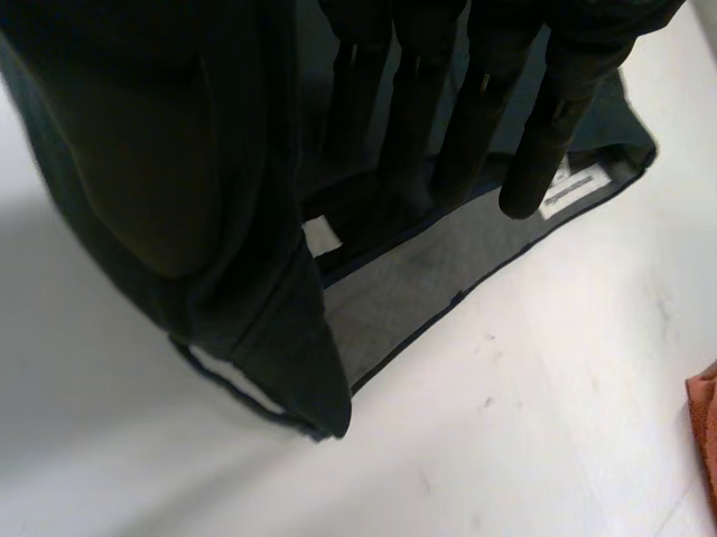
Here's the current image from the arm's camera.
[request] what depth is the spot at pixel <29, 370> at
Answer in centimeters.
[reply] 13.8
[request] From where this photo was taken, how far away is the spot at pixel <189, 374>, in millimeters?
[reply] 162
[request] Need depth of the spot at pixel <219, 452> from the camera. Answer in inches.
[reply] 6.3
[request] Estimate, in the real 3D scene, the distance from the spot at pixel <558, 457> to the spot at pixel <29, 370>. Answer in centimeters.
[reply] 25.4
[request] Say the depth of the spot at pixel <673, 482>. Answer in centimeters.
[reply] 29.8
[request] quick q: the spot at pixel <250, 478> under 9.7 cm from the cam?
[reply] No.
